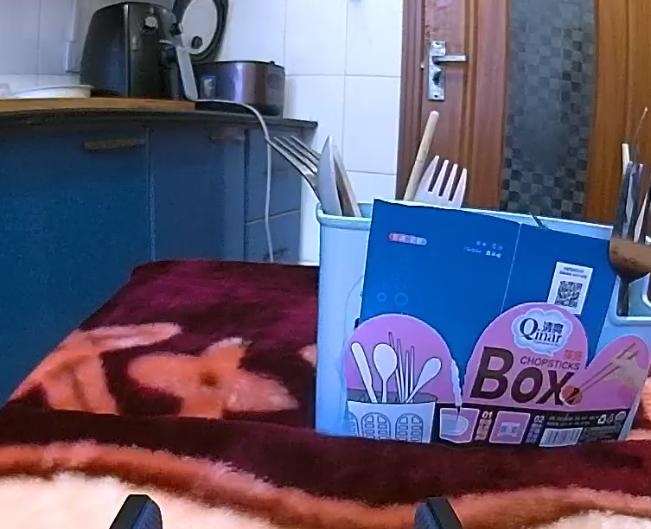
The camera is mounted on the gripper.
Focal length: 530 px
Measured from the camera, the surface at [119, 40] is 1.101 meters away.
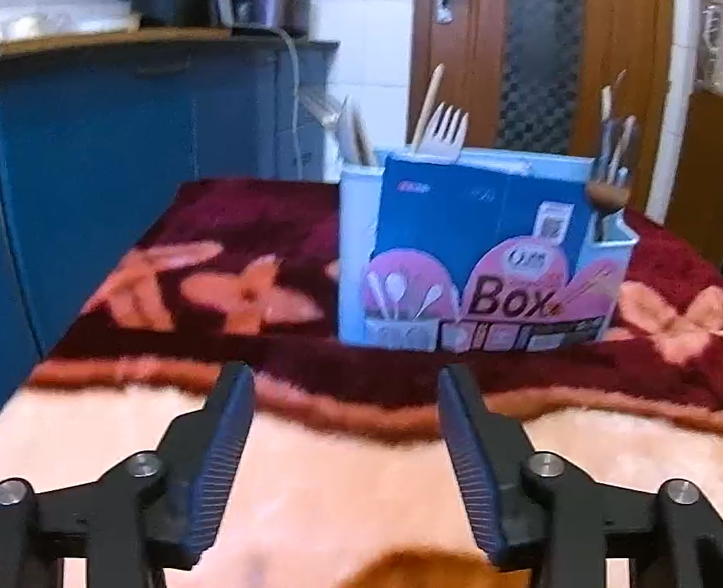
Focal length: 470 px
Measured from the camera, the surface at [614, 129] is 0.209 meters away.
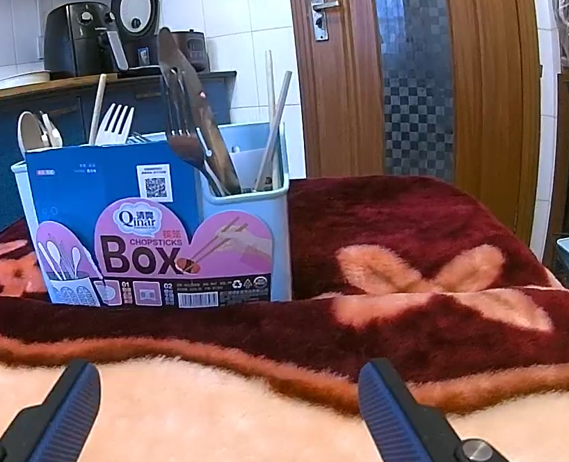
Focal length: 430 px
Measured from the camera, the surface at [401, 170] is 1.488 meters away.
